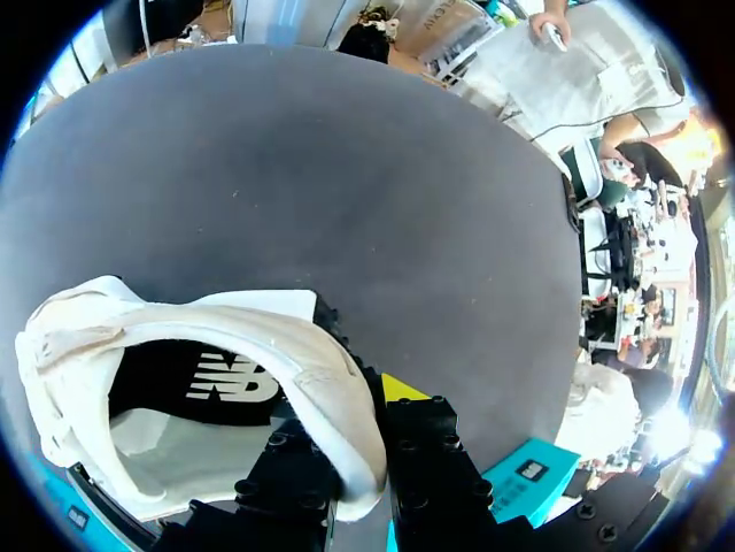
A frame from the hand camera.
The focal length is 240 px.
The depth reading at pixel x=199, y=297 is 16.3 cm.
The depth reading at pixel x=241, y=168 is 17.8 cm.
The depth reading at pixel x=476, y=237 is 27.9 cm.
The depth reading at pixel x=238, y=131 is 17.5 cm.
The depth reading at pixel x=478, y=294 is 27.6 cm.
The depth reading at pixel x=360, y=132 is 22.3 cm.
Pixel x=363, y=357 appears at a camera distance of 21.6 cm.
